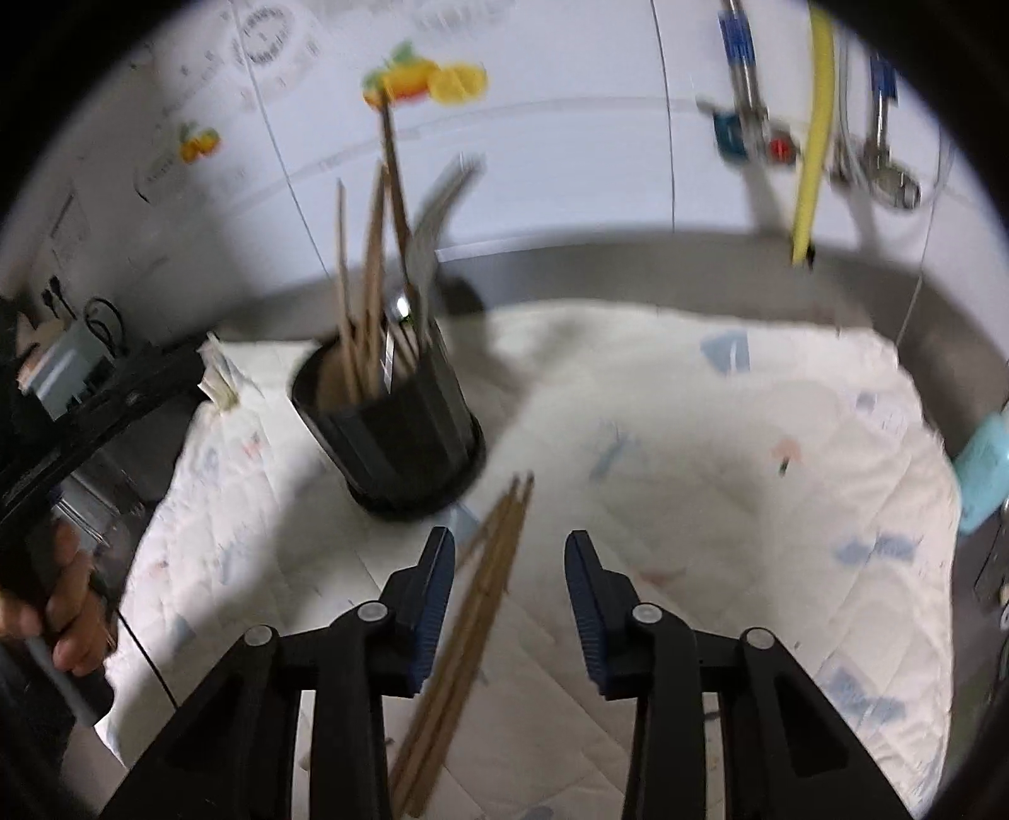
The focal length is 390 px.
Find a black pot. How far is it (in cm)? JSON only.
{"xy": [408, 451], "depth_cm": 22.3}
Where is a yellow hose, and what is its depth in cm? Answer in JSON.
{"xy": [804, 231], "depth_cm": 22.4}
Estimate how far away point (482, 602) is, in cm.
21.5
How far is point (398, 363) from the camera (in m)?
0.254
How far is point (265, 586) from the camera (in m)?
0.243
